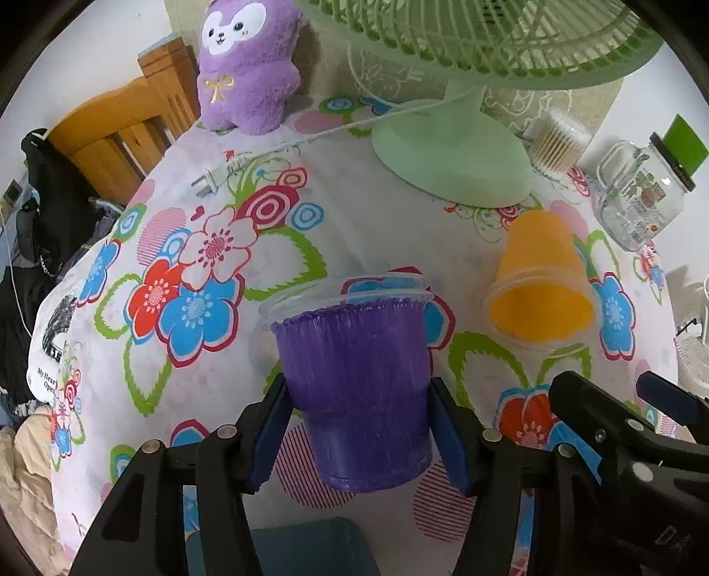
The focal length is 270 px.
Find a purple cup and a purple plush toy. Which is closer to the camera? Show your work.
Purple cup: at (353, 356), depth: about 8.9 cm
Purple plush toy: at (257, 96), depth: about 20.6 cm
Compare the depths: 8.9 < 20.6
Closer: purple cup
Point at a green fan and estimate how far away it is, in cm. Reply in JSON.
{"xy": [451, 150], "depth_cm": 20.7}
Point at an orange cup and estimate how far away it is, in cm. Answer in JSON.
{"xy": [543, 302], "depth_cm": 15.5}
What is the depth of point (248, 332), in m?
0.170
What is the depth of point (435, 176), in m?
0.206
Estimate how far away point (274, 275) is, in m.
0.185
